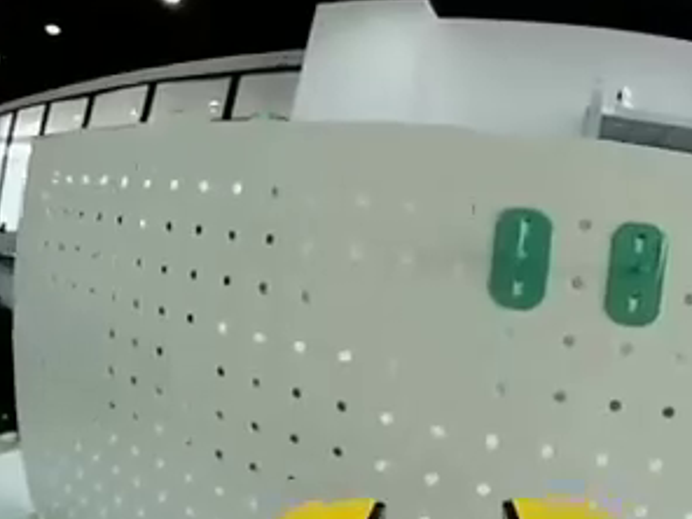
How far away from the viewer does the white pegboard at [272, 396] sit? roughly 0.26 meters
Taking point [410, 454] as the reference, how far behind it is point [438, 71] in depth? roughly 2.46 meters
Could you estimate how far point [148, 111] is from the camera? roughly 4.30 meters
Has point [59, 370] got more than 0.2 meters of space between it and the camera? yep
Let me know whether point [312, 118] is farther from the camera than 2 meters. yep
